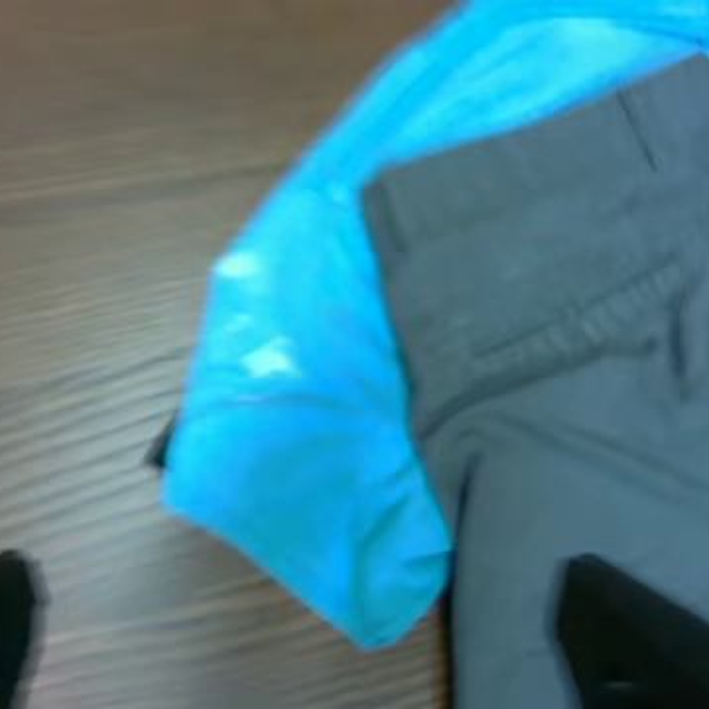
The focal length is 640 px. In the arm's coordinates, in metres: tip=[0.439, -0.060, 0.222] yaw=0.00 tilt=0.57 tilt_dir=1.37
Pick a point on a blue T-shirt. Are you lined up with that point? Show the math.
Blue T-shirt: at (294, 469)
Where the gripper would land: (239, 479)
Error right in the picture ≈ 0.026 m
Error up in the picture ≈ 0.005 m
Picture right, in the arm's axes = (cos(yaw), sin(yaw)) = (cos(0.00), sin(0.00)) = (1.000, 0.000)
Picture up, in the arm's axes = (-sin(yaw), cos(yaw)) = (0.000, 1.000)
Move = error right · picture right + error up · picture up = 0.026 · (1.000, 0.000) + 0.005 · (0.000, 1.000) = (0.026, 0.005) m
Goal = tip + move = (0.439, -0.060) + (0.026, 0.005) = (0.465, -0.055) m
Distance to move = √(0.026² + 0.005²) = 0.026 m
Lined up (within 0.02 m)? 0.026 ≥ 0.02, so no
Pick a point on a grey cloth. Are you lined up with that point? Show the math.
Grey cloth: at (666, 353)
Where the gripper would land: (239, 479)
Error right in the picture ≈ 0.208 m
Error up in the picture ≈ 0.063 m
Picture right, in the arm's axes = (cos(yaw), sin(yaw)) = (cos(0.00), sin(0.00)) = (1.000, 0.000)
Picture up, in the arm's axes = (-sin(yaw), cos(yaw)) = (0.000, 1.000)
Move = error right · picture right + error up · picture up = 0.208 · (1.000, 0.000) + 0.063 · (0.000, 1.000) = (0.208, 0.063) m
Goal = tip + move = (0.439, -0.060) + (0.208, 0.063) = (0.647, 0.003) m
Distance to move = √(0.208² + 0.063²) = 0.217 m
Lined up (within 0.02 m)? 0.217 ≥ 0.02, so no
